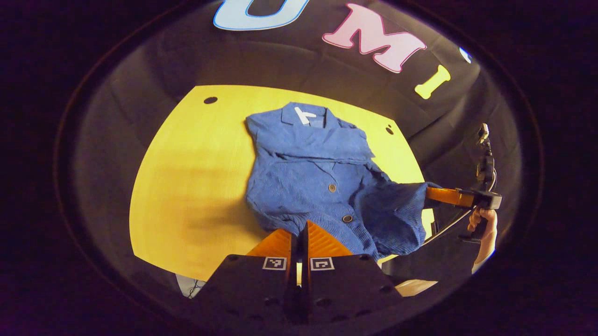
Distance of the surface at column 307, row 135 from the lens?
(A) 0.68 m (B) 1.09 m (C) 0.43 m (D) 0.27 m
-> C
Distance of the surface at column 352, row 102 from the lens?
(A) 0.85 m (B) 0.60 m
-> B
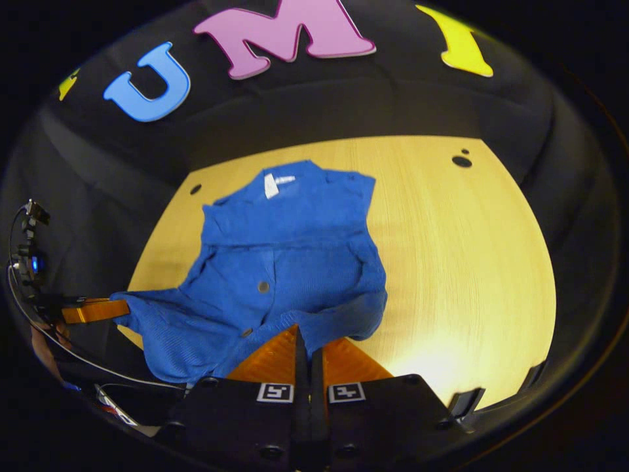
Distance of the surface at column 169, row 187 from the lens?
(A) 1.86 m (B) 0.89 m (C) 2.68 m (D) 1.29 m
-> B
Distance of the white neck label at column 270, row 185 from the lens?
(A) 1.22 m (B) 5.88 m (C) 2.67 m (D) 0.55 m
-> D
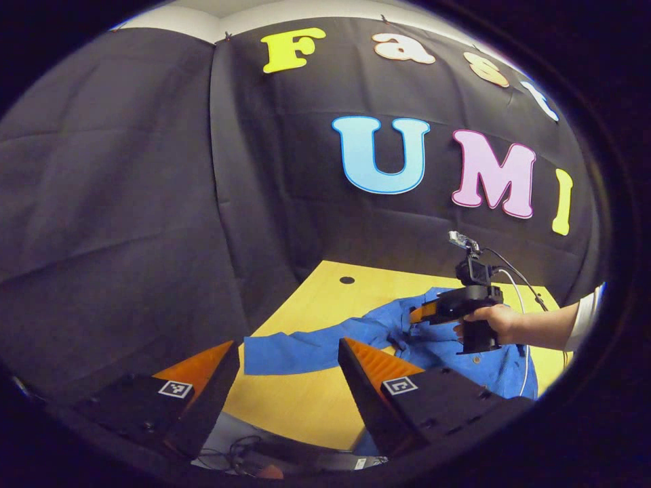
Distance of the surface at column 126, row 226 from the lens?
(A) 0.39 m (B) 0.20 m
-> A
Distance of the surface at column 399, row 335 from the lens?
(A) 0.47 m (B) 1.56 m (C) 0.86 m (D) 2.85 m
-> A
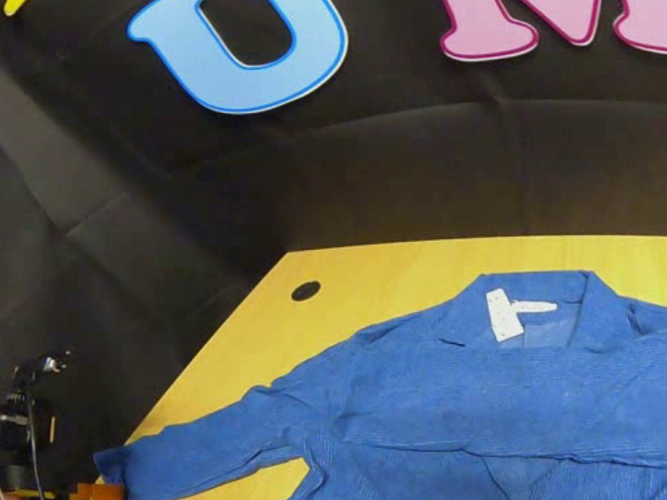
Distance of the blue corduroy jacket at column 508, row 464 from the lens?
(A) 0.30 m (B) 0.61 m (C) 0.15 m
-> A
Distance of the surface at column 420, row 334 from the lens?
(A) 1.00 m (B) 3.51 m (C) 0.53 m (D) 1.87 m
-> C
